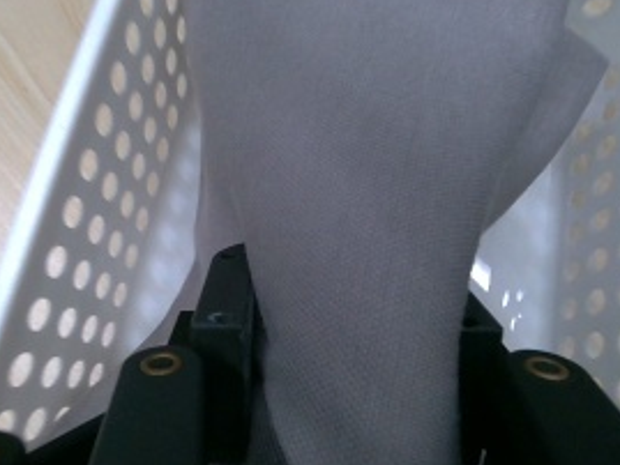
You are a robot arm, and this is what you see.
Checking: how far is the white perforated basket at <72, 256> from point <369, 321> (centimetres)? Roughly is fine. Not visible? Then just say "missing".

9 centimeters

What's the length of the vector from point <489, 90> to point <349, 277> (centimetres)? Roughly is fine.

4 centimeters

